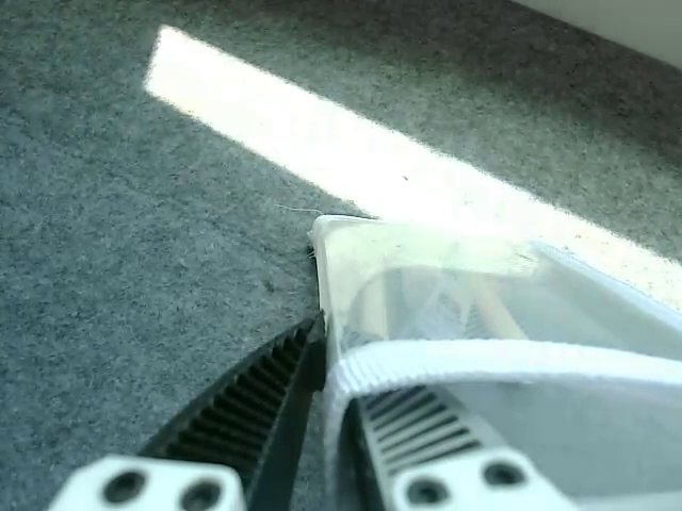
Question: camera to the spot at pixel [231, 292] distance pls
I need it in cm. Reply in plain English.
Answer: By my estimate, the spot at pixel [231, 292] is 27.8 cm from the camera.

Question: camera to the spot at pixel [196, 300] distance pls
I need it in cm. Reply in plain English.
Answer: By my estimate, the spot at pixel [196, 300] is 27.4 cm from the camera.

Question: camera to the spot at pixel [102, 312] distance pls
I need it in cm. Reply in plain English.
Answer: By my estimate, the spot at pixel [102, 312] is 26.8 cm from the camera.

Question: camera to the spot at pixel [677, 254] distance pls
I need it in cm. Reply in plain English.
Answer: By my estimate, the spot at pixel [677, 254] is 30.8 cm from the camera.

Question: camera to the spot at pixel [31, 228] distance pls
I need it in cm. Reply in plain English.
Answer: By my estimate, the spot at pixel [31, 228] is 28.7 cm from the camera.

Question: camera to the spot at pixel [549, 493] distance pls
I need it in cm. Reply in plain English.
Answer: By my estimate, the spot at pixel [549, 493] is 6.9 cm from the camera.

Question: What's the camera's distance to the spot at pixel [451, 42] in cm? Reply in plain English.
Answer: The camera sees the spot at pixel [451, 42] at a depth of 37.5 cm.

